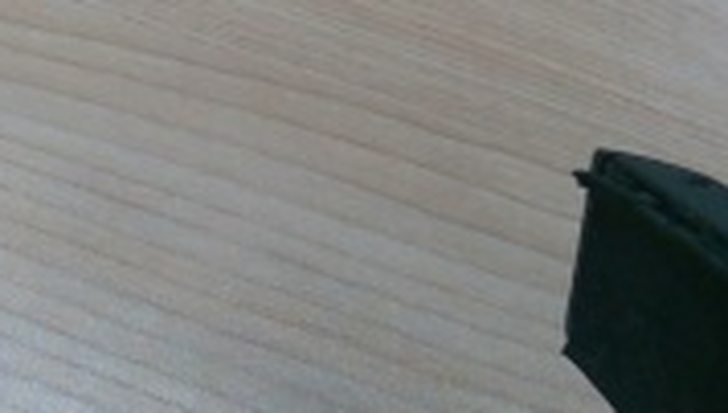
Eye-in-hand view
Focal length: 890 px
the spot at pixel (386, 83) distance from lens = 18 centimeters
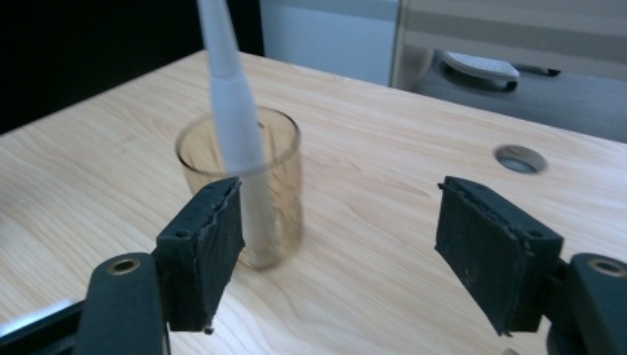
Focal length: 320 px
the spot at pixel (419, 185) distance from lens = 31 centimeters
